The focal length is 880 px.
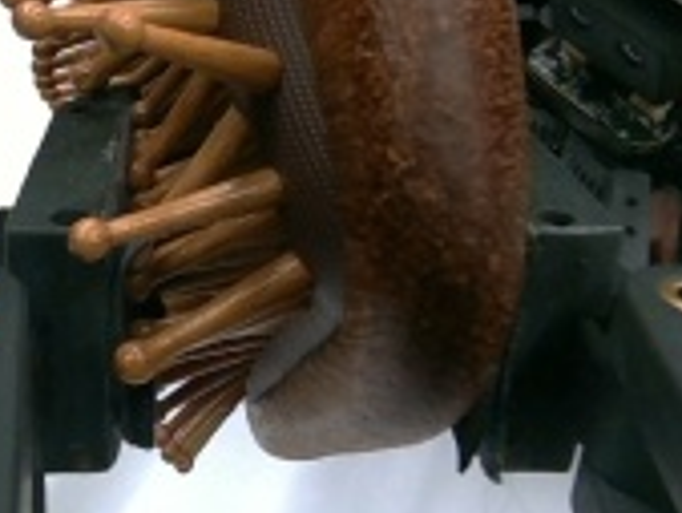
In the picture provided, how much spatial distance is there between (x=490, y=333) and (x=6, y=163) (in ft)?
1.35

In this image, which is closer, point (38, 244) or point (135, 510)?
point (38, 244)

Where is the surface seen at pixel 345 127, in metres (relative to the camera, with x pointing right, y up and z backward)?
(0.000, 0.011, -0.073)

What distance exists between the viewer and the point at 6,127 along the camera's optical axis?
0.46m

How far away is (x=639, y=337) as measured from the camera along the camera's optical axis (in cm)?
7.9

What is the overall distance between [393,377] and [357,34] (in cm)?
3.2

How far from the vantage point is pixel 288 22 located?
0.08 meters

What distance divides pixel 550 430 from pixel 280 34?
0.169 ft

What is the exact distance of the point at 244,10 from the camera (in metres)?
0.09

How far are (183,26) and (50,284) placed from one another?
3.0cm

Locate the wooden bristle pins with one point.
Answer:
(167,62)

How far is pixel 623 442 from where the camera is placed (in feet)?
0.29

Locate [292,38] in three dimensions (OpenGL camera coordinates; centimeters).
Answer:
(-0.5, 2.0, -8.1)

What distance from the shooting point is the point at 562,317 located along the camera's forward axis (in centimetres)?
9.3

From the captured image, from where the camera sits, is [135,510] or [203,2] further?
[135,510]

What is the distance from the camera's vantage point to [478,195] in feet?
0.24

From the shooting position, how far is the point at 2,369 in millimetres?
64
